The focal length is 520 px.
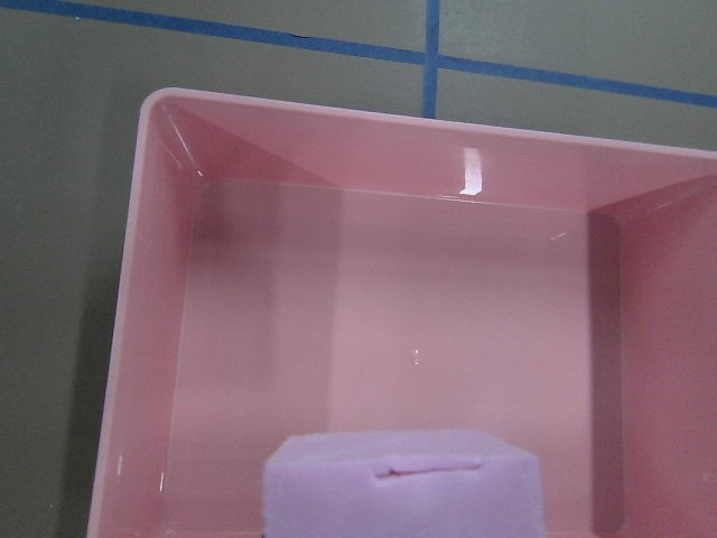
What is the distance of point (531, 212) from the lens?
0.38 m

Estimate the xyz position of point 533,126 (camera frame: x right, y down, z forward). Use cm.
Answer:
(13.1, -10.9, 38.9)

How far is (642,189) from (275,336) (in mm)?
256

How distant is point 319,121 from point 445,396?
0.20 meters

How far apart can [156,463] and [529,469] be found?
0.723 feet

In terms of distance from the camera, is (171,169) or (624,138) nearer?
(171,169)

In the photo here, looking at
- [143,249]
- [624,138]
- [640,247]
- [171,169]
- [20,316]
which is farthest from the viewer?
[624,138]

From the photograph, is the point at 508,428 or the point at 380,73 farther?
the point at 380,73

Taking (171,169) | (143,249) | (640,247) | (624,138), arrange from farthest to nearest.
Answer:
(624,138)
(640,247)
(171,169)
(143,249)

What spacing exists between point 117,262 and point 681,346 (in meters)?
0.36

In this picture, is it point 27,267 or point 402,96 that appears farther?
point 402,96

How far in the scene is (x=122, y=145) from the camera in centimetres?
34.4

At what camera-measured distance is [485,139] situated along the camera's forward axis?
0.900 feet

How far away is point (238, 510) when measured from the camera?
324 millimetres

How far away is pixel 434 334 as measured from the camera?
354 mm

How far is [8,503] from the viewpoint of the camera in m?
0.31

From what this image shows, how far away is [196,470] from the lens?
32.3 centimetres

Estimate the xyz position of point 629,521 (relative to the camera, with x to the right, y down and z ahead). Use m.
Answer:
(0.185, 0.171, 0.353)

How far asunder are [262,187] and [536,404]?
0.24 metres

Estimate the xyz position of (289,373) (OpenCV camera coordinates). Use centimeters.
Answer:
(-4.5, 6.7, 33.7)

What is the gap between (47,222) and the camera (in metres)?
0.33

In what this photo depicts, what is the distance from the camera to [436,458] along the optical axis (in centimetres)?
17.7

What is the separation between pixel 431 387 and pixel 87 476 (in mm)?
222
